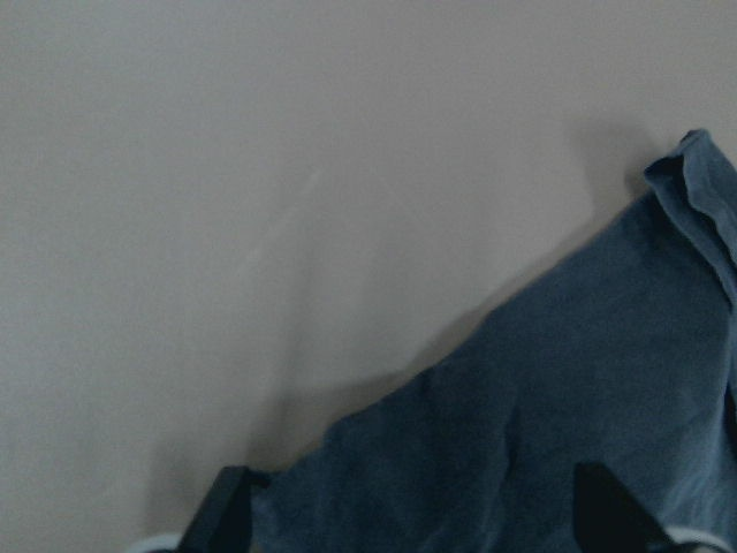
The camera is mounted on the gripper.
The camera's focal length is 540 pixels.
From the viewpoint of this photo, the point at x=174, y=497 is 17.7 centimetres away.
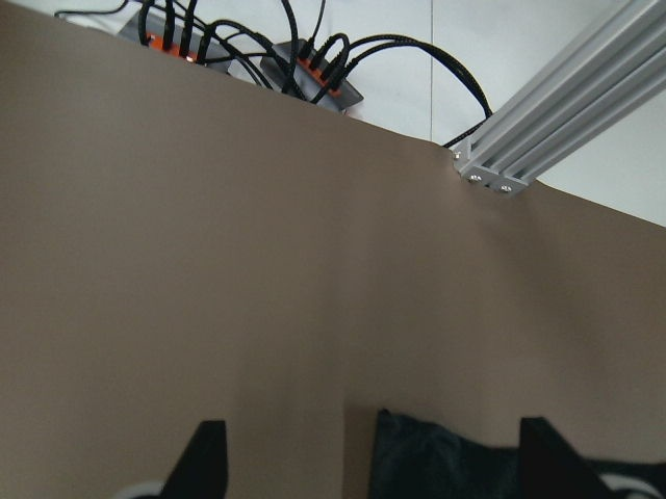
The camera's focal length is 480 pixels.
From the viewpoint of this photo, the point at x=459, y=99 is 60.6 centimetres away.
